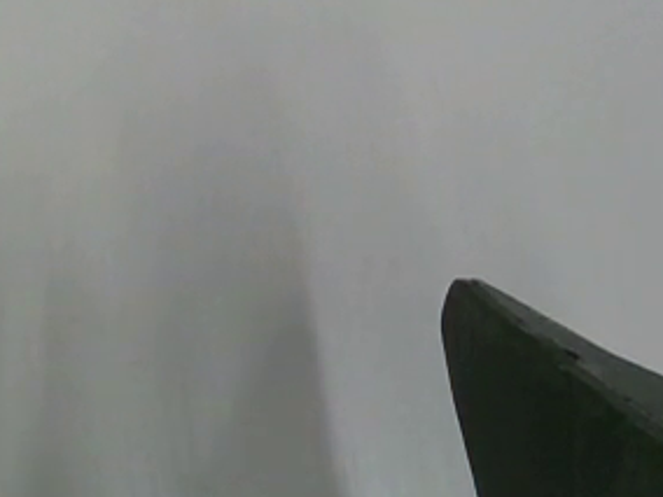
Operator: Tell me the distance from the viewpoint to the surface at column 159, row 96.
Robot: Maybe 20.9 centimeters.
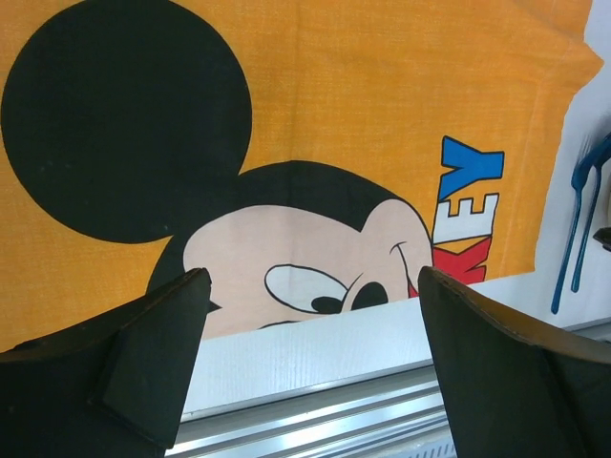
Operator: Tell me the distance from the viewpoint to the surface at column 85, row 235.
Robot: Maybe 23.3 centimeters.
